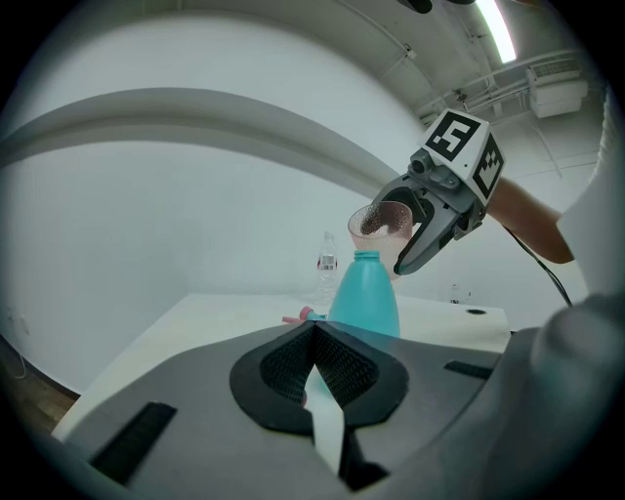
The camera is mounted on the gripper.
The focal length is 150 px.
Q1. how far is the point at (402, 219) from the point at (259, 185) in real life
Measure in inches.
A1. approximately 22.6 in

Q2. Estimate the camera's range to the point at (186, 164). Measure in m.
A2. approximately 0.427 m

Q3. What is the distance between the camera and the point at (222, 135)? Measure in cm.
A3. approximately 49.0 cm

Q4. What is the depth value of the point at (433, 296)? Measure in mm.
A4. approximately 1375 mm

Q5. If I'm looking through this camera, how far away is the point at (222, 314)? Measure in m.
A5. approximately 0.283 m

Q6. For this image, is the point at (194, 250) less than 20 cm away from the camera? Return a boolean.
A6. false

